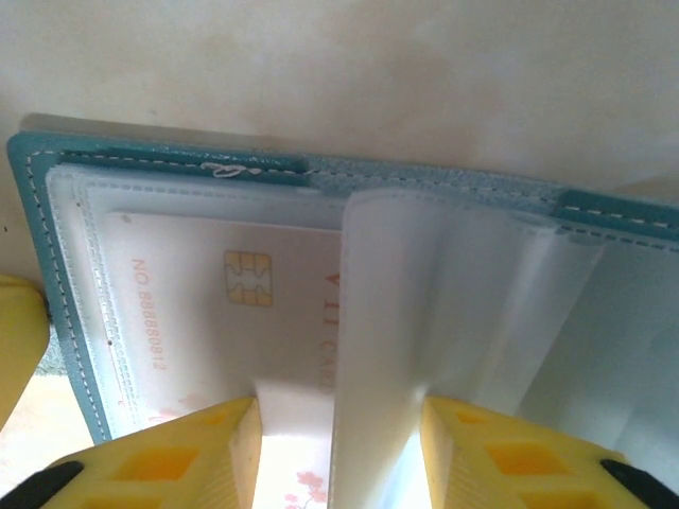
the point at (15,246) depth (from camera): 9.3 centimeters.
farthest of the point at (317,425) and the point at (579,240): The point at (317,425).
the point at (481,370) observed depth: 9.0 centimeters.
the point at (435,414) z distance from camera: 8.1 centimeters.
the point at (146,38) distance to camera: 6.9 centimeters.
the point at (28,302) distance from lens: 9.0 centimeters.
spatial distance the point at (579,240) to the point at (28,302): 11.2 centimeters.
